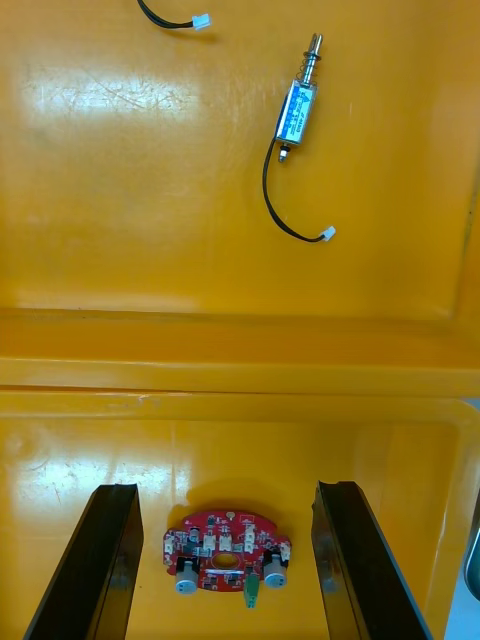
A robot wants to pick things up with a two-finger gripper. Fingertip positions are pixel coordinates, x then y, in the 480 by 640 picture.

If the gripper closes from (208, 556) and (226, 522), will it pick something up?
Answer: No

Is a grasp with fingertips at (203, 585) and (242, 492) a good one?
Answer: Yes

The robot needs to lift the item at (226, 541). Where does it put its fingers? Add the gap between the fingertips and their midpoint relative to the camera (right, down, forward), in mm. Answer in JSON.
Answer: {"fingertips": [[199, 583], [257, 495]], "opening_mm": 90, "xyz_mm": [-2, 167, 283]}

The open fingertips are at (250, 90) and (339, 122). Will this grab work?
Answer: Yes

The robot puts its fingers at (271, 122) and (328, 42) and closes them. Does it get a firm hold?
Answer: No

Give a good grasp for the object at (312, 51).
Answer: [[266, 84], [330, 103]]

